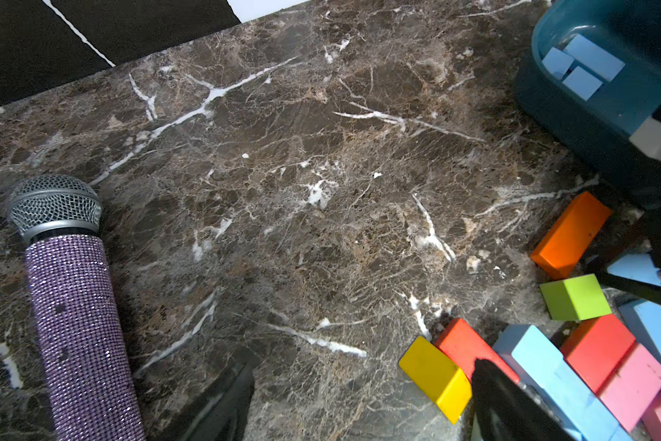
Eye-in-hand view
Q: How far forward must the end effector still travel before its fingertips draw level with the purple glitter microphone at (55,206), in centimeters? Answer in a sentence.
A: Moving straight along its axis, the tool tip reaches the level of the purple glitter microphone at (55,206) after 11.5 cm.
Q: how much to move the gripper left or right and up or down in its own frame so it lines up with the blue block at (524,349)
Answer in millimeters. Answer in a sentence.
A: Aligning the claw with the blue block at (524,349) in the gripper's frame takes 123 mm to the right and 75 mm down.
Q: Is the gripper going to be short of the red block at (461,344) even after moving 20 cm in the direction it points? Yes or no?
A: No
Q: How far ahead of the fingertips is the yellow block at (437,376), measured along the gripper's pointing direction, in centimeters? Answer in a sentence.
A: The axial distance from the jaws to the yellow block at (437,376) is 5.9 cm.
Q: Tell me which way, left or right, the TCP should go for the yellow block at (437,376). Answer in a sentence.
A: Horizontally, the yellow block at (437,376) is offset from the gripper to the right.
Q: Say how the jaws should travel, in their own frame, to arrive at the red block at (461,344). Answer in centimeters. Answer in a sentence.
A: The fingertips will meet the red block at (461,344) after a gripper-frame move of 8.1 cm to the right, 8.3 cm down and 7.9 cm forward.
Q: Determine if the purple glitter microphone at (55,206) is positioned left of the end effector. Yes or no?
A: Yes
